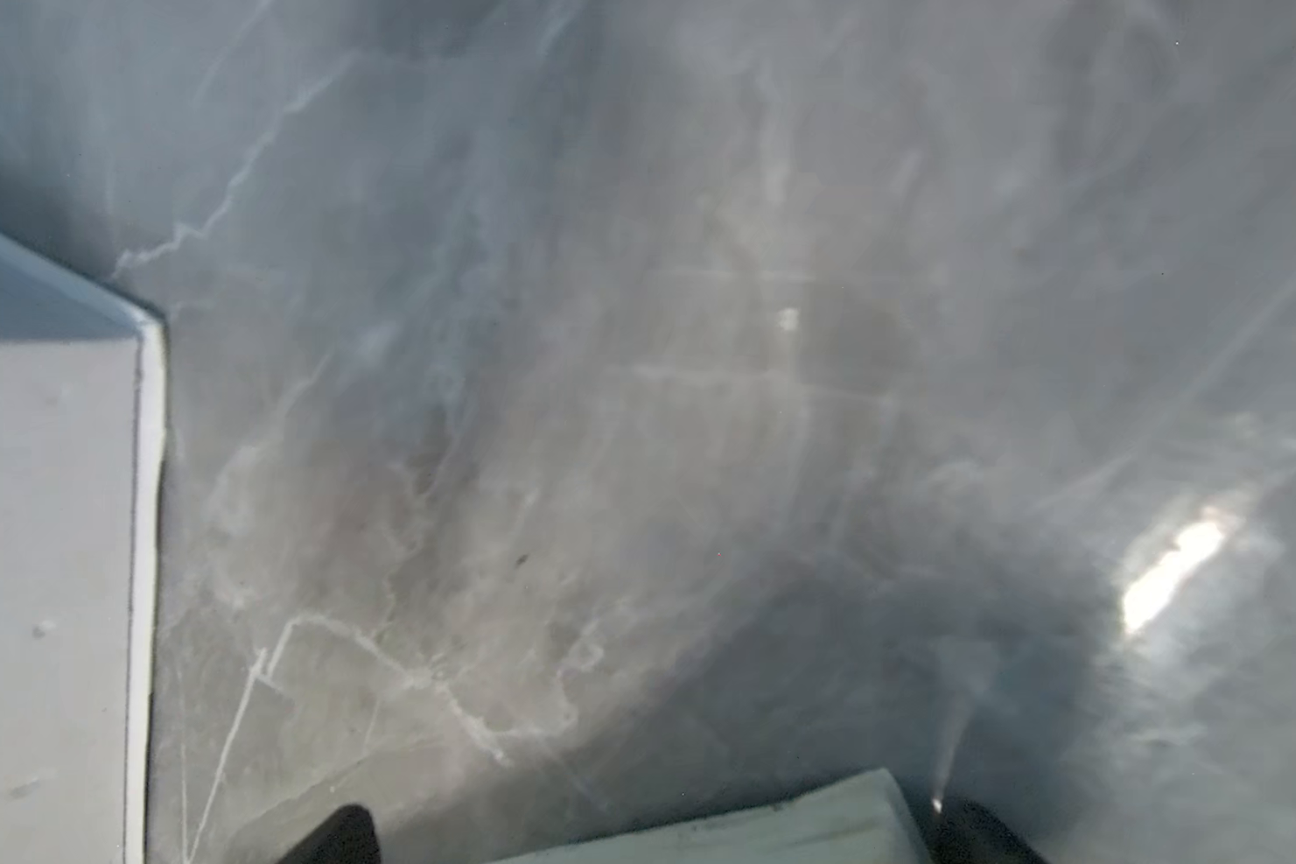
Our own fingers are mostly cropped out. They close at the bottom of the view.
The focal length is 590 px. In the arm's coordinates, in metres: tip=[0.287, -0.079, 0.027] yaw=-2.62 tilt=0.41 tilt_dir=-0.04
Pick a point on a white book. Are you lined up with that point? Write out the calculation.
White book: at (2, 477)
Spot straight below the gripper: (680, 767)
Error right in the picture ≈ -0.126 m
Error up in the picture ≈ 0.047 m
Picture right, in the arm's axes = (cos(yaw), sin(yaw)) = (cos(-2.62), sin(-2.62)) = (-0.867, -0.498)
Picture up, in the arm's axes = (-sin(yaw), cos(yaw)) = (0.498, -0.867)
Move = error right * picture right + error up * picture up = -0.126 * (-0.867, -0.498) + 0.047 * (0.498, -0.867) = (0.133, 0.022) m
New position = tip + move = (0.287, -0.079) + (0.133, 0.022) = (0.420, -0.057) m
Distance to move = sqrt(0.133^2 + 0.022^2) = 0.135 m
Lined up (within 0.02 m)? 0.135 >= 0.02, so no
